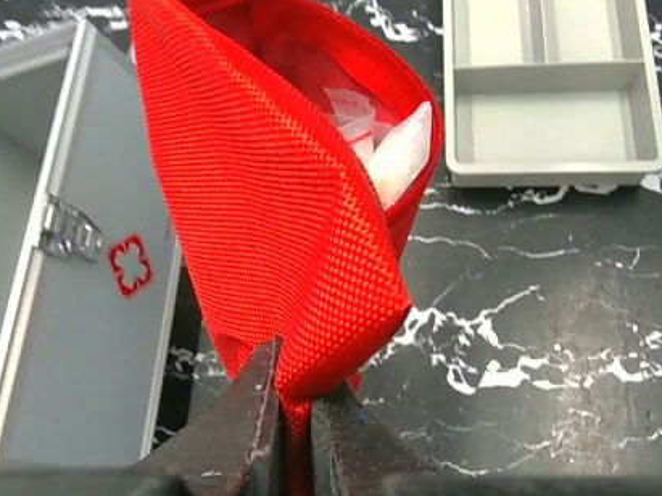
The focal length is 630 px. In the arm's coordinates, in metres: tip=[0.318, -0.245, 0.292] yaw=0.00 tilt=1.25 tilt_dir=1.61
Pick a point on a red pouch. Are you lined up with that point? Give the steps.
Red pouch: pixel (290, 242)
Going straight down, the gripper lands at: (359, 474)
Error right in the image ≈ 0.004 m
Error up in the image ≈ 0.015 m
Image right, in the arm's axes = (cos(yaw), sin(yaw)) = (cos(0.00), sin(0.00)) = (1.000, 0.000)
Image up, in the arm's axes = (-sin(yaw), cos(yaw)) = (0.000, 1.000)
Move = error right * image right + error up * image up = 0.004 * (1.000, 0.000) + 0.015 * (0.000, 1.000) = (0.004, 0.015) m
Goal = tip + move = (0.318, -0.245) + (0.004, 0.015) = (0.322, -0.230) m
Distance to move = sqrt(0.004^2 + 0.015^2) = 0.016 m
Lined up (within 0.02 m)? 0.016 < 0.02, so yes
